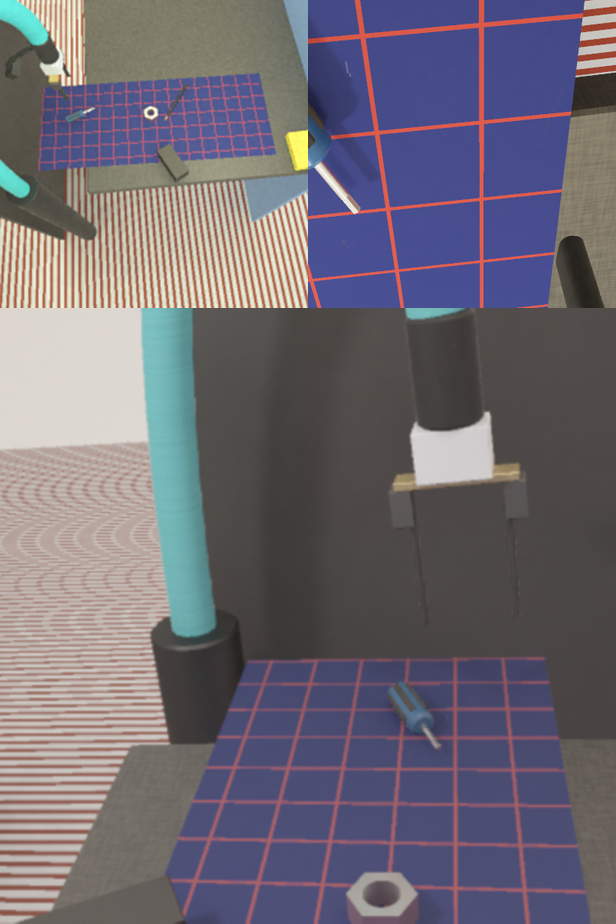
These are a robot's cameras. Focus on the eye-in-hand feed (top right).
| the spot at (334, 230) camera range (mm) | 257 |
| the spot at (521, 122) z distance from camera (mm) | 233 |
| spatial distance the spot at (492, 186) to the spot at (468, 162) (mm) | 19 |
